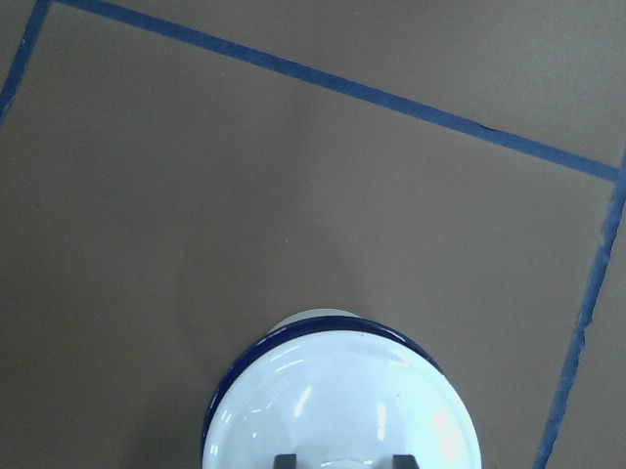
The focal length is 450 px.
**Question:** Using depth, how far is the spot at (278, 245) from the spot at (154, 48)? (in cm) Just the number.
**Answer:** 15.2

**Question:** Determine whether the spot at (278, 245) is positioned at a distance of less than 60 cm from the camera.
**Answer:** yes

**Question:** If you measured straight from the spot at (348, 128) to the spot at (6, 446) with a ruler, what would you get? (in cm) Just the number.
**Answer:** 29.4

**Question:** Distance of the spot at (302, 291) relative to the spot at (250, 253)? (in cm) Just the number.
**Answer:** 4.1

